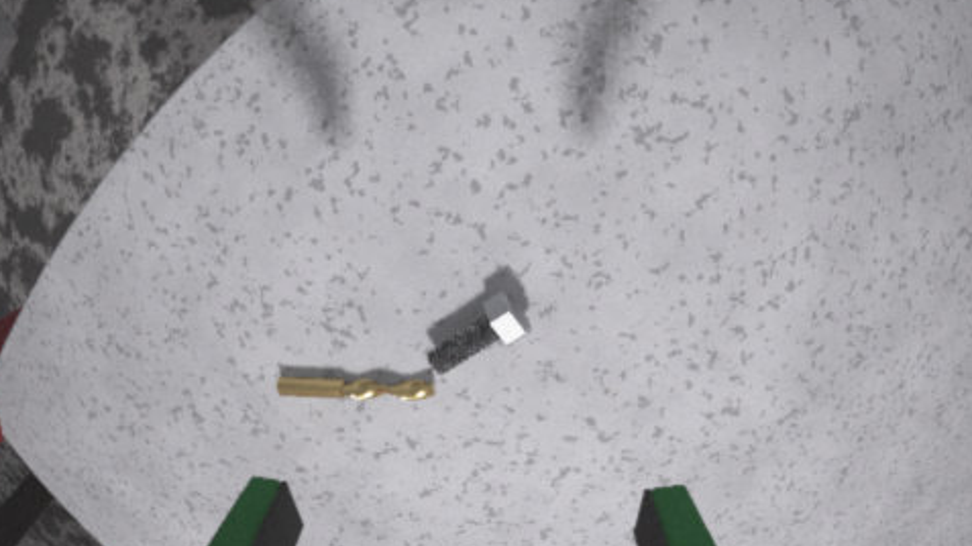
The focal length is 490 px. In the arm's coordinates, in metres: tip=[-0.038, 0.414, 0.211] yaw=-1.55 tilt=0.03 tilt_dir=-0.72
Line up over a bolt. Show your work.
Bolt: pixel (481, 333)
Where the gripper would land: (478, 307)
Gap right in the image: about 0.002 m
Gap up in the image: about -0.006 m
Image right, in the arm's axes = (cos(yaw), sin(yaw)) = (cos(-1.55), sin(-1.55)) = (0.021, -1.000)
Image up, in the arm's axes = (-sin(yaw), cos(yaw)) = (1.000, 0.021)
Move = gap right * image right + gap up * image up = 0.002 * (0.021, -1.000) + (-0.006) * (1.000, 0.021) = (-0.006, -0.002) m
Goal = tip + move = (-0.038, 0.414) + (-0.006, -0.002) = (-0.044, 0.412) m
Distance to move = sqrt((-0.006)^2 + (-0.002)^2) = 0.006 m
Already lined up (within 0.02 m)? 0.006 < 0.02, so yes
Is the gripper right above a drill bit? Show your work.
Drill bit: pixel (351, 388)
Where the gripper would land: (478, 307)
Gap right in the image: about -0.059 m
Gap up in the image: about -0.038 m
Image right, in the arm's axes = (cos(yaw), sin(yaw)) = (cos(-1.55), sin(-1.55)) = (0.021, -1.000)
Image up, in the arm's axes = (-sin(yaw), cos(yaw)) = (1.000, 0.021)
Move = gap right * image right + gap up * image up = -0.059 * (0.021, -1.000) + (-0.038) * (1.000, 0.021) = (-0.039, 0.058) m
Goal = tip + move = (-0.038, 0.414) + (-0.039, 0.058) = (-0.077, 0.472) m
Distance to move = sqrt((-0.039)^2 + 0.058^2) = 0.070 m
Lined up (within 0.02 m)? 0.070 >= 0.02, so no
